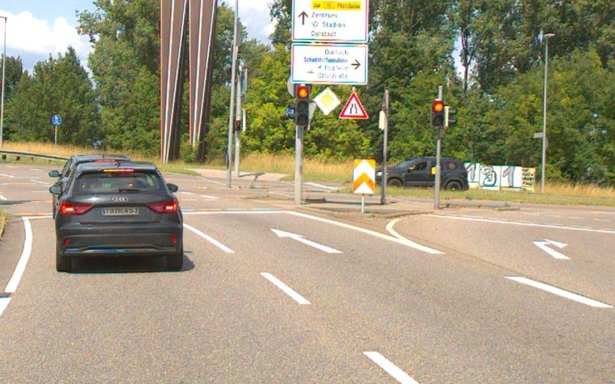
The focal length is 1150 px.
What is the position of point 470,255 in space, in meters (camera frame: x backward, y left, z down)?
(-18.49, -2.55, 0.94)

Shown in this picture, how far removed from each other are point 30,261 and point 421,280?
579 cm

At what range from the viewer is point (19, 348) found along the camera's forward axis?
9.22 meters

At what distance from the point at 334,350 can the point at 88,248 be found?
619 centimetres

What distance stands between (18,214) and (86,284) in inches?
592

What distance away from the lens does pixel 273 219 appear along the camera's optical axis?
2539 centimetres

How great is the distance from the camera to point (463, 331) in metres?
10.5

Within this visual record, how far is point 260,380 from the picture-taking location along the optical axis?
805 centimetres

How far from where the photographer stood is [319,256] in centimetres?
1770

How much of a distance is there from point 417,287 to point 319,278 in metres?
1.34

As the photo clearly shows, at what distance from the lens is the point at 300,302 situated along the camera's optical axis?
12206mm

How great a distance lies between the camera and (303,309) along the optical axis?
11809mm

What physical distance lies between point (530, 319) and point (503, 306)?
850 mm

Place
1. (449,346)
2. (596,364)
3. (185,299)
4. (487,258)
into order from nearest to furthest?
(596,364), (449,346), (185,299), (487,258)

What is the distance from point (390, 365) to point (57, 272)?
7.38m

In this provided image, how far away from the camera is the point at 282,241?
2009cm

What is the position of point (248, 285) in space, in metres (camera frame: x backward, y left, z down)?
(-13.81, 0.71, 1.07)

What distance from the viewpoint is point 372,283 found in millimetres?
14224

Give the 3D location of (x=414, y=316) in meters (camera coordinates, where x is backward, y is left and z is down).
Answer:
(-11.59, -1.05, 1.17)

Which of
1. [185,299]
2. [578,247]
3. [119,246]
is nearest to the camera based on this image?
[185,299]

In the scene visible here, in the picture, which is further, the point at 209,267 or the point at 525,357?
the point at 209,267

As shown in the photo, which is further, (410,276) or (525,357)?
(410,276)

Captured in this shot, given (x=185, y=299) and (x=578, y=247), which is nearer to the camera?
(x=185, y=299)
